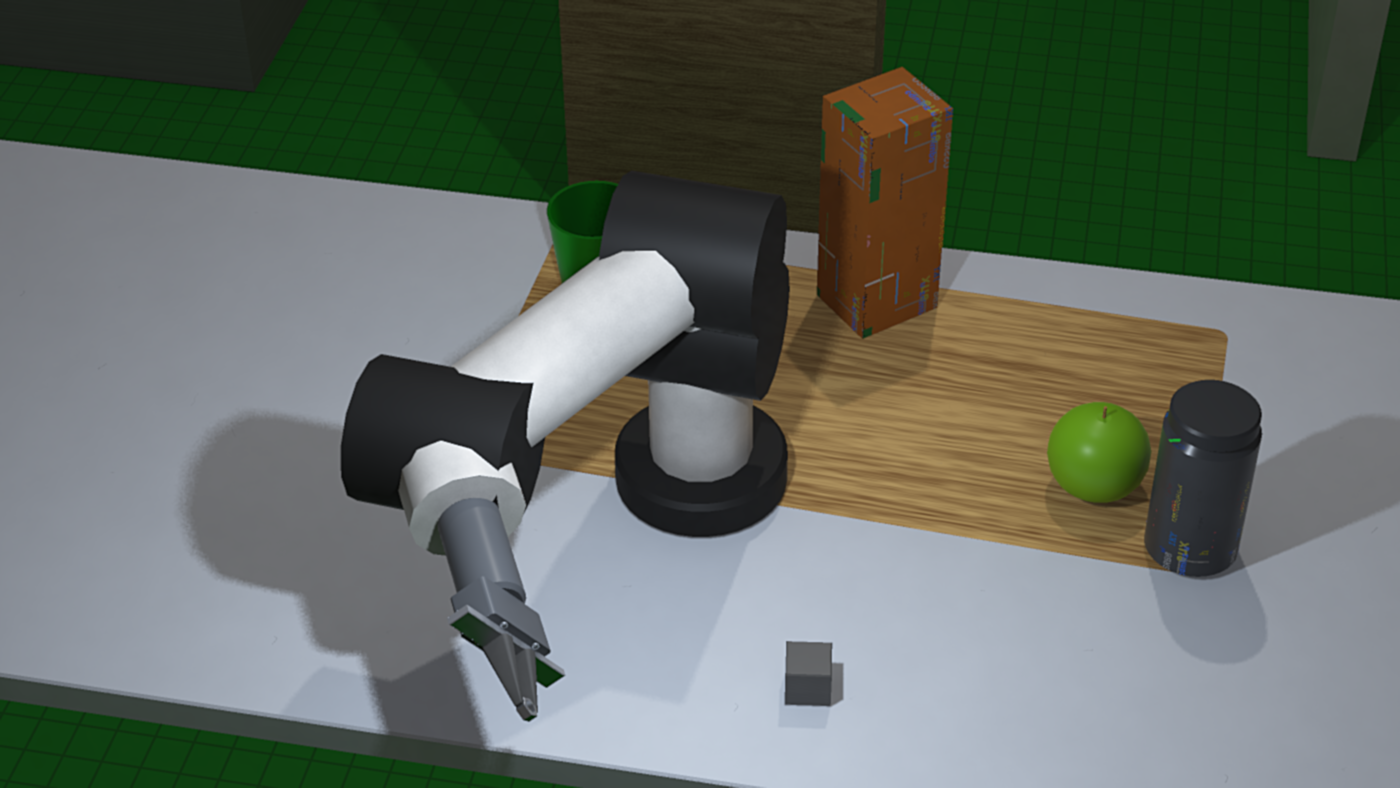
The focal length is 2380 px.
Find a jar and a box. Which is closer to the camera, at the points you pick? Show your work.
Jar: pixel (1203, 478), depth ≈ 170.4 cm
Box: pixel (882, 200), depth ≈ 189.6 cm
Compare the depths: 170.4 < 189.6
Closer: jar
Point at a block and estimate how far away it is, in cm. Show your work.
Location: (808, 673)
Edge pixels: (807, 704), (809, 642)
Apparent size = √((809 - 807)² + (704 - 642)²) = 62 px
True size ≈ 4.4 cm
Distance = focal length · true size / apparent size = 2380 · 4.4 / 62 = 168.9 cm
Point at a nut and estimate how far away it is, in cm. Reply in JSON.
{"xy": [527, 710], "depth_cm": 145.9}
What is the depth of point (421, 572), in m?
1.79
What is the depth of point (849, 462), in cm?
187.3
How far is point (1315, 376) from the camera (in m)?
1.95
